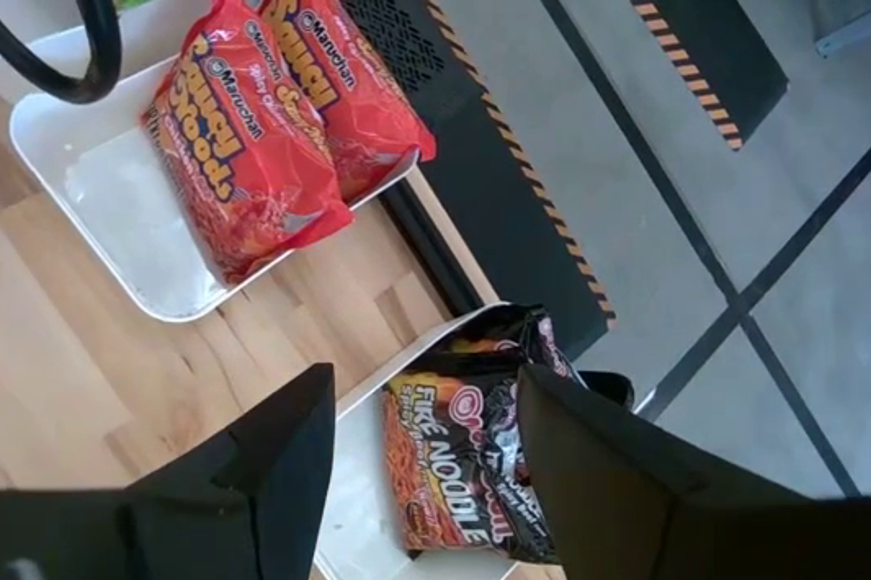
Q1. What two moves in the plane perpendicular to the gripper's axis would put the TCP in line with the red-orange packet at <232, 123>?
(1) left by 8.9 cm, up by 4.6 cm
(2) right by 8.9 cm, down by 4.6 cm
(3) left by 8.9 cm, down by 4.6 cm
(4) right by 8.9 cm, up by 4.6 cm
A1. 1

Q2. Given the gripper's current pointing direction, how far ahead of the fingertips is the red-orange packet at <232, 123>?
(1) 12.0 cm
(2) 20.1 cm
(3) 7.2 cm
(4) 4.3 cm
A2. 2

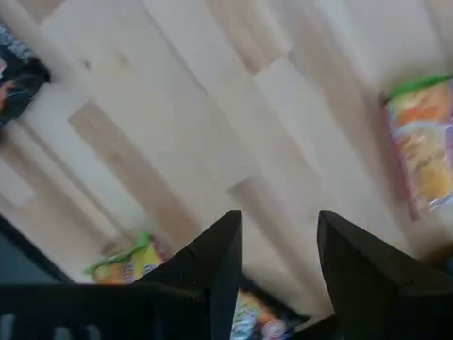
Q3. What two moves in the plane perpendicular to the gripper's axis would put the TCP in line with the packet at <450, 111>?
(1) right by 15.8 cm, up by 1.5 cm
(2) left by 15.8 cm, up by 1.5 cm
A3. 1

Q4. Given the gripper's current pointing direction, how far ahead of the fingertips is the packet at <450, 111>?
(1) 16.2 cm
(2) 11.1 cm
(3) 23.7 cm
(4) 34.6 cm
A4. 1

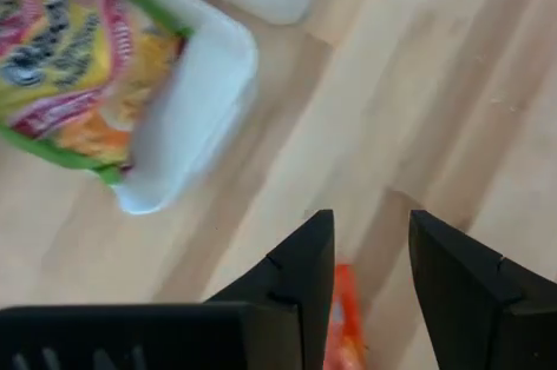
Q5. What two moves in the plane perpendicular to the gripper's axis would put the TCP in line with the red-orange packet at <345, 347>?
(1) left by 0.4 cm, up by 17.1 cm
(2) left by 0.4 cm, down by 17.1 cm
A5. 2

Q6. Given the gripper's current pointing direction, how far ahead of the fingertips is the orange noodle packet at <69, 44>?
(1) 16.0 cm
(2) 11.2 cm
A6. 1

